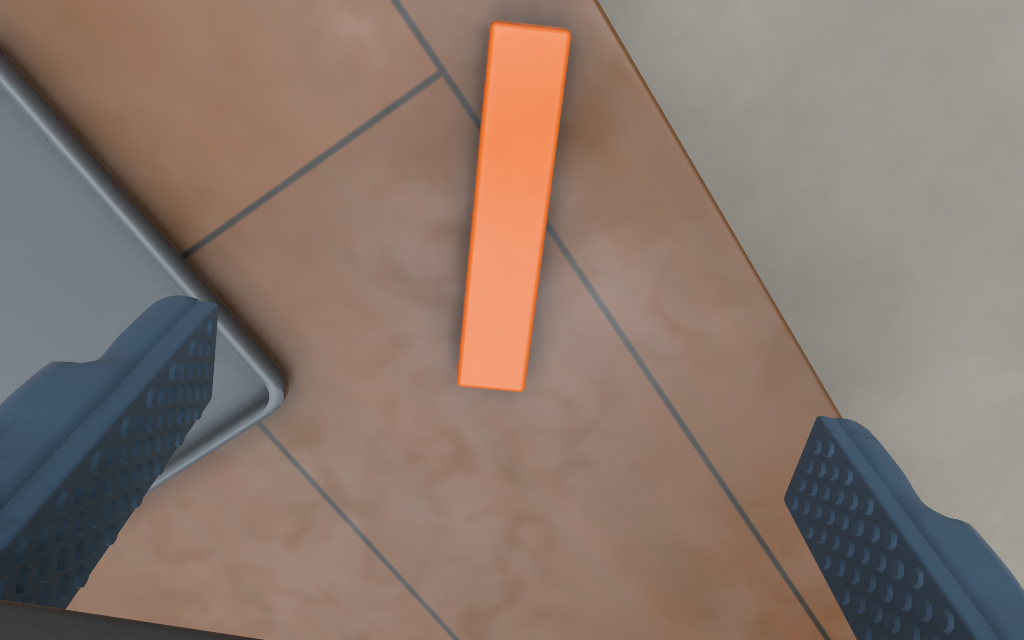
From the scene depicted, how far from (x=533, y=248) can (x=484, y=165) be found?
0.034 metres

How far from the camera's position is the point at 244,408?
0.314 metres

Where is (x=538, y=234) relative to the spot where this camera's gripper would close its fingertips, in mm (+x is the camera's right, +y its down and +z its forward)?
(8, -46, 130)

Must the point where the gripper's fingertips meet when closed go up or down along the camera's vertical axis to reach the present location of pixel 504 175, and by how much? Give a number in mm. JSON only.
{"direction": "up", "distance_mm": 65}

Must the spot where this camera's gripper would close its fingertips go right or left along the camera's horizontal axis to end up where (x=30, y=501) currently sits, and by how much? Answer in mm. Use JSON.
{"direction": "left", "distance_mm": 53}

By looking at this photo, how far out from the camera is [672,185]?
0.288 meters

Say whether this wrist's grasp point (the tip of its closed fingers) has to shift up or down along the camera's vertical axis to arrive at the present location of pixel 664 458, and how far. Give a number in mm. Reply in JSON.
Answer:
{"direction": "down", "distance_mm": 41}

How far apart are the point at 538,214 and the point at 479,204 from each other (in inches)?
0.81

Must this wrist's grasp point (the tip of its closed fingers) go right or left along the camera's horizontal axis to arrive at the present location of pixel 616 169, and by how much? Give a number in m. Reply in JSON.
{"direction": "right", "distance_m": 0.036}

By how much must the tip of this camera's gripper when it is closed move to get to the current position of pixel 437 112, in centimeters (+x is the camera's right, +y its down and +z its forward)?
(-2.6, -8.7, 12.6)

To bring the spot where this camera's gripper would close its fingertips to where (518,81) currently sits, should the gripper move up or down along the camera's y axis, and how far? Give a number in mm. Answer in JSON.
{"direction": "up", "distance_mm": 93}

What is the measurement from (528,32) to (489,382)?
124 millimetres

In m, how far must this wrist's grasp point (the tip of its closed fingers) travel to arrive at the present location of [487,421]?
0.175

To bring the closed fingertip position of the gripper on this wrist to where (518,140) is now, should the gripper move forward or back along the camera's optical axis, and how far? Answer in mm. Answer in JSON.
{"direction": "forward", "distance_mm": 117}

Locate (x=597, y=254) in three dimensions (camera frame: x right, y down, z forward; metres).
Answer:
(0.031, -0.024, 0.298)

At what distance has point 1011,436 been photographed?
1329 mm

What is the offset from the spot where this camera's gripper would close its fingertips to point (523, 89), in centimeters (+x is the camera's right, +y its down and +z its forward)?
(0.3, -9.1, 11.1)

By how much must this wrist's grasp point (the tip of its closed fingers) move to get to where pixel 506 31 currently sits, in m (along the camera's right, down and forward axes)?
(-0.003, -0.107, 0.104)

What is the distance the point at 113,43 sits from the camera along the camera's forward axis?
0.268m

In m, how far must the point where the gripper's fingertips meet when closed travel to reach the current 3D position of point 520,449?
0.182
